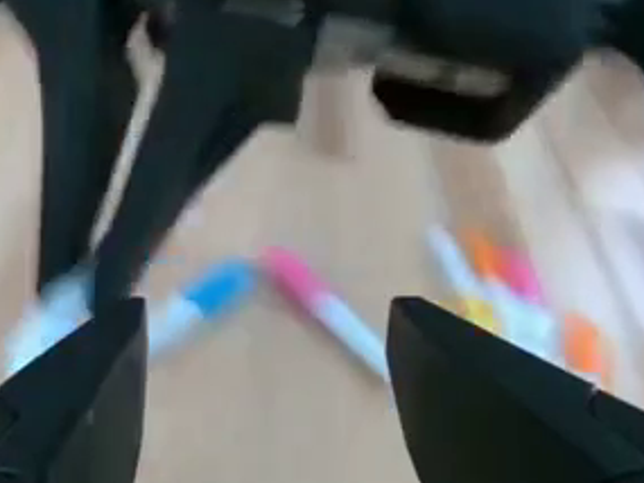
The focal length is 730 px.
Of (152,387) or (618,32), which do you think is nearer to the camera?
(152,387)

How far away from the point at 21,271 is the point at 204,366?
9.8 cm

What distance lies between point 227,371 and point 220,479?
49 mm

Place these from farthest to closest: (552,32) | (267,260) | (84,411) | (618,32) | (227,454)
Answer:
(618,32)
(267,260)
(227,454)
(552,32)
(84,411)

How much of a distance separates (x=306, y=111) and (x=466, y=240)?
14.1 cm

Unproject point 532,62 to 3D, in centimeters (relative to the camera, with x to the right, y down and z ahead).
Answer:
(4.2, -3.7, 15.7)

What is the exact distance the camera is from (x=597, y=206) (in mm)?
444

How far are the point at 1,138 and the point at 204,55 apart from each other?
28.4 cm

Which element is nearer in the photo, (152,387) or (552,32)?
(552,32)

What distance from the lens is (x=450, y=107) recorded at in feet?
0.627

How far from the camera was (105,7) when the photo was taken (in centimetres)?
15.5

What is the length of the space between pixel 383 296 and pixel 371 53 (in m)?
0.194

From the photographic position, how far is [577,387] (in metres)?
0.082

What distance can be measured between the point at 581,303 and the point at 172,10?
0.910 ft

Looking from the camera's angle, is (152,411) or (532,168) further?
(532,168)

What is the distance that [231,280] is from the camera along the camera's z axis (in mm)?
333

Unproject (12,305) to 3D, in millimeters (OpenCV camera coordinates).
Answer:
(-134, 28, 303)

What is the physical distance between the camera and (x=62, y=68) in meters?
0.154

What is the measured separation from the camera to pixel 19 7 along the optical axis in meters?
0.153

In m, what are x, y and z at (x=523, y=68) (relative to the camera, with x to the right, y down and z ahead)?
(0.041, -0.036, 0.158)

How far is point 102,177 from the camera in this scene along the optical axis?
158mm

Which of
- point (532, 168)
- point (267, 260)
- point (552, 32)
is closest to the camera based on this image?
point (552, 32)

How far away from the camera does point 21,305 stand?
304 millimetres
